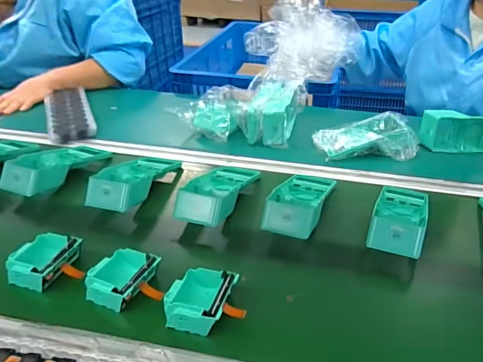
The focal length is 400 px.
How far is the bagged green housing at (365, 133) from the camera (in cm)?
84.7
